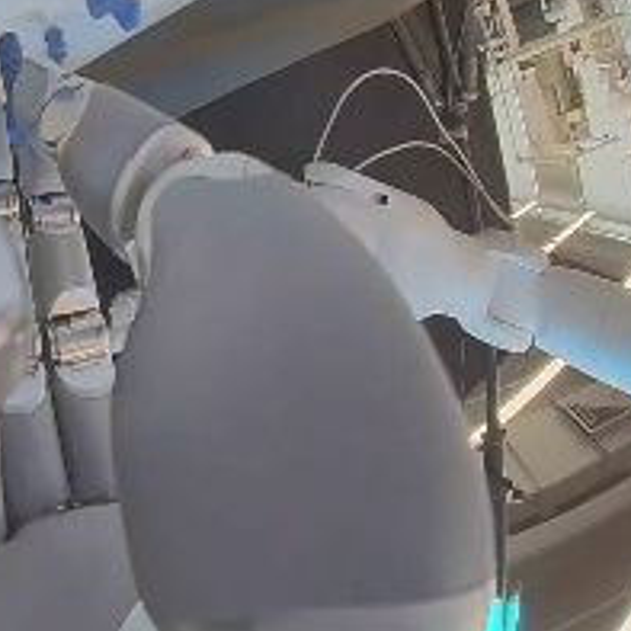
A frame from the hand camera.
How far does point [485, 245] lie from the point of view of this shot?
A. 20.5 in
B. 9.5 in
A
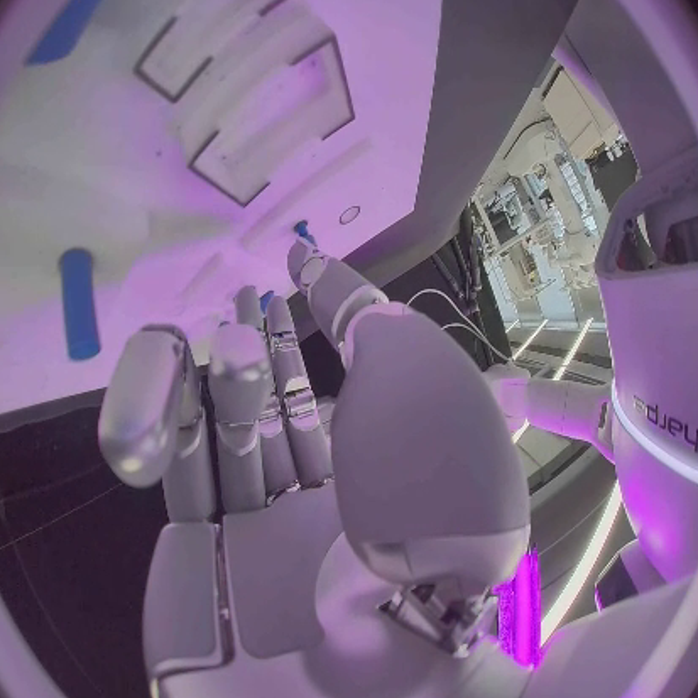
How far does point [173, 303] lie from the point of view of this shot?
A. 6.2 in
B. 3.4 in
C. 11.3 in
A
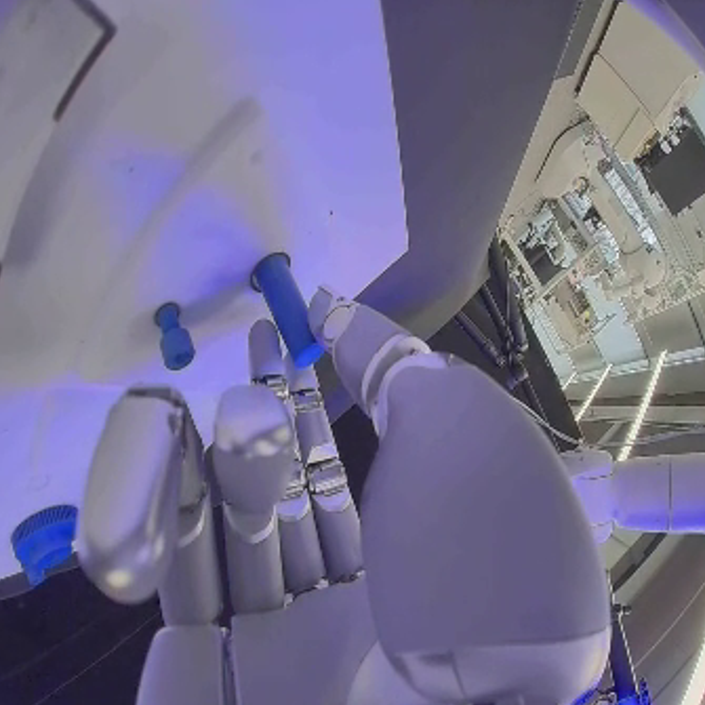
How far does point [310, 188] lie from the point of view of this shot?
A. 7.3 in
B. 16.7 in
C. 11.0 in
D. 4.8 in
D
